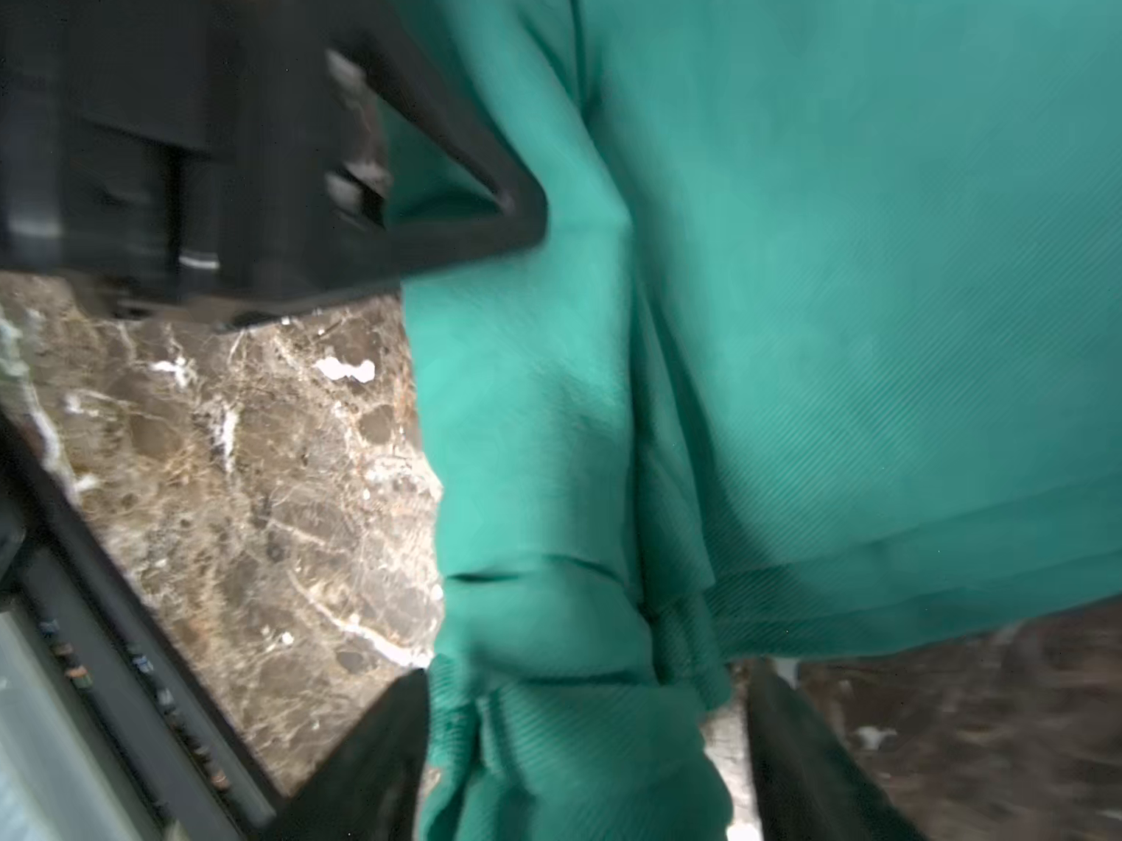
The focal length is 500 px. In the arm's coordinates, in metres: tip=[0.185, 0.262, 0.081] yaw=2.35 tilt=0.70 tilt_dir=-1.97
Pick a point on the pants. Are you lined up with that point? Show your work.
Pants: at (876, 264)
Spot straight below the gripper: (584, 690)
Error right in the image ≈ 0.065 m
Error up in the image ≈ 0.088 m
Image right, in the arm's axes = (cos(yaw), sin(yaw)) = (cos(2.35), sin(2.35)) = (-0.703, 0.711)
Image up, in the arm's axes = (-sin(yaw), cos(yaw)) = (-0.711, -0.703)
Move = error right × image right + error up × image up = 0.065 × (-0.703, 0.711) + 0.088 × (-0.711, -0.703) = (-0.108, -0.016) m
Target = tip + move = (0.185, 0.262) + (-0.108, -0.016) = (0.077, 0.246) m
Distance to move = √((-0.108)² + (-0.016)²) = 0.109 m
Lined up (within 0.02 m)? 0.109 ≥ 0.02, so no
